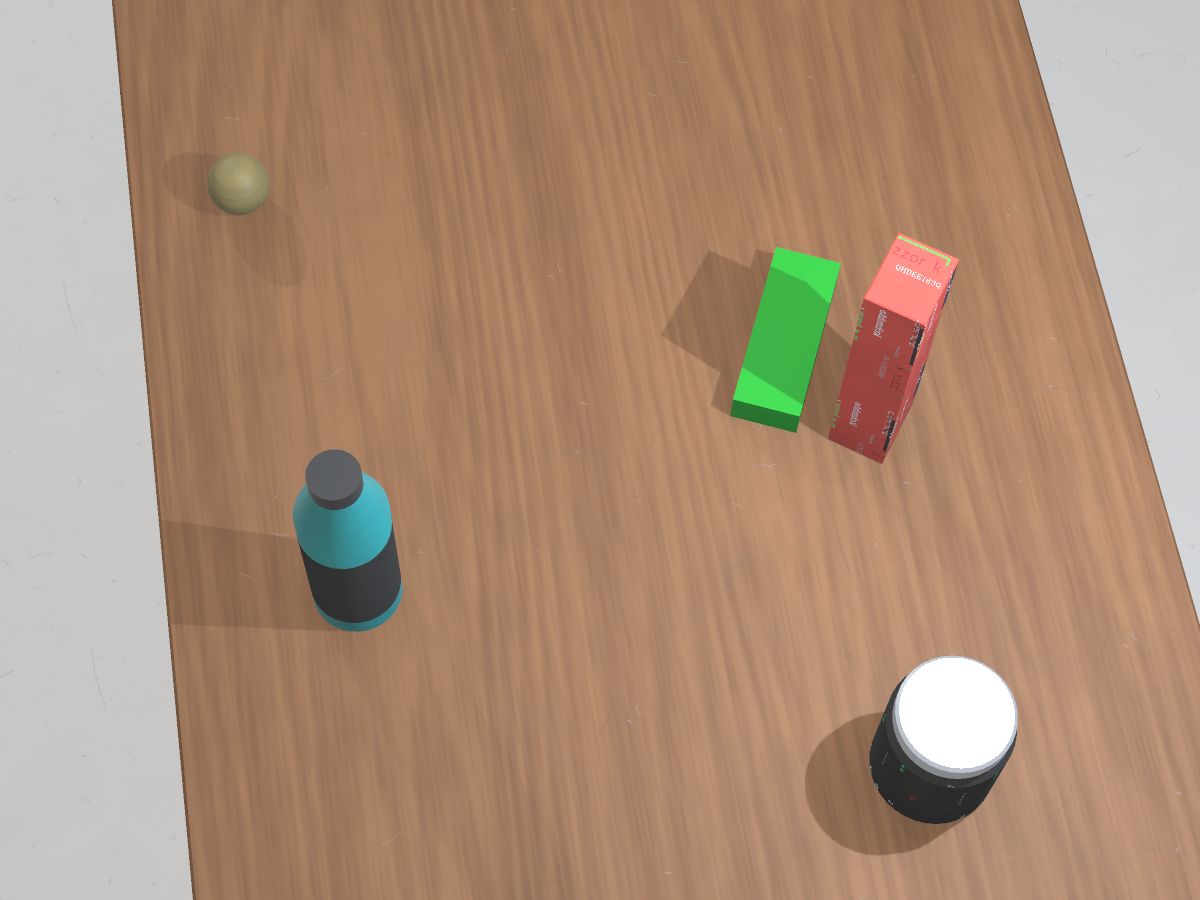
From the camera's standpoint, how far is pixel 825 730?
1.350m

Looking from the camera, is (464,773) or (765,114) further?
(765,114)

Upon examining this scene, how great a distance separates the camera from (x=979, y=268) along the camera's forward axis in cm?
148.3

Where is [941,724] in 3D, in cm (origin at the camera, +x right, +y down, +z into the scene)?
(18.5, 14.9, 125.1)

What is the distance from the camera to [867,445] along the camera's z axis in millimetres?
1411

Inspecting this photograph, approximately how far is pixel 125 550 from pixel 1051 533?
39.47 inches

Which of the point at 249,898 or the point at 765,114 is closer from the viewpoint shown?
the point at 249,898

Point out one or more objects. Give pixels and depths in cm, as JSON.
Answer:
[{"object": "jar", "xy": [943, 739], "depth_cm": 124.7}, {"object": "box", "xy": [891, 346], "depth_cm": 129.5}]

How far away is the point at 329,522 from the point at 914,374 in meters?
0.353

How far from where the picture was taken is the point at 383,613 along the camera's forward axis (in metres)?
1.361

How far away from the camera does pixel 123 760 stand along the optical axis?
79.89 inches

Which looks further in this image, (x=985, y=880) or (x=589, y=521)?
(x=589, y=521)

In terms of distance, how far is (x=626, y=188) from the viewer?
1504 mm

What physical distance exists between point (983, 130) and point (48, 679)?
1007mm

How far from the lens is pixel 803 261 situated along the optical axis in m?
1.456

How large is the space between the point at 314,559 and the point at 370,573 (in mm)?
35

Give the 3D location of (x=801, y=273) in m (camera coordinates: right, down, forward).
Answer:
(0.127, -0.111, 1.452)

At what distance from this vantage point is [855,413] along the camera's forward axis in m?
1.383
